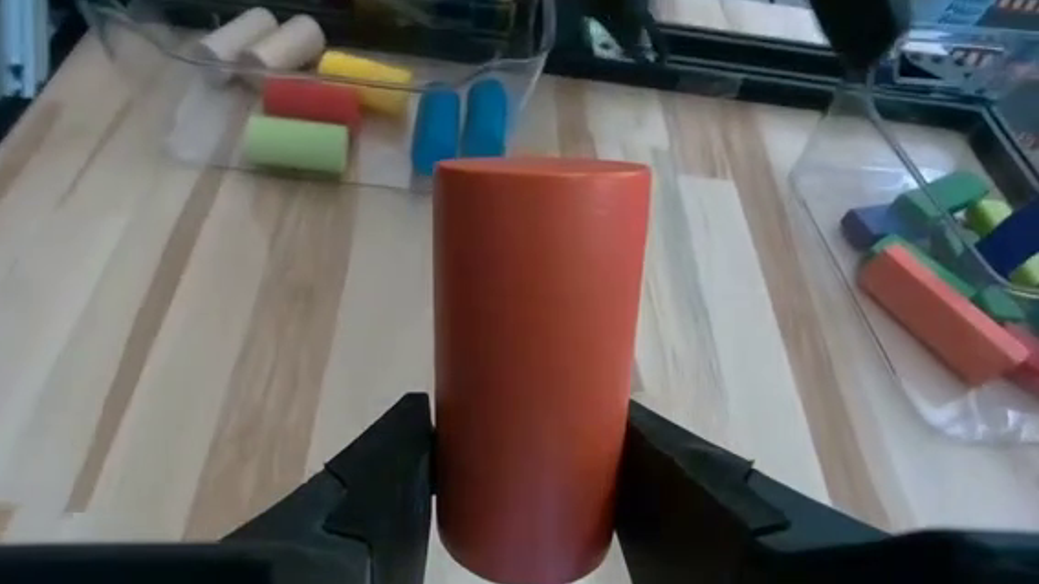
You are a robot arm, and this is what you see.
Suppose a depth sensor read the orange cylinder at 541,220 as exactly as far away as the red block at 297,97, and the reading for the red block at 297,97 was accurate. Was the reading for the orange cylinder at 541,220 too high or too low? Answer: too high
By the rule that equal-sized things look smaller with distance, which of two equal-sized objects at these positions would seem largest, the orange cylinder at 541,220 or the green cylinder at 284,143? Answer: the orange cylinder
If the orange cylinder at 541,220 and the green cylinder at 284,143 swapped places, on which side of the green cylinder at 284,143 would the orange cylinder at 541,220 then be in the image, right or left? Answer: left
Numbering the items starting from the image's right edge, which gets number 1, the green cylinder at 284,143 or the orange cylinder at 541,220? Answer: the orange cylinder
Reading the image line by line, starting at the top like a page of text, which of the red block at 297,97 or the orange cylinder at 541,220 comes earlier? Answer: the red block
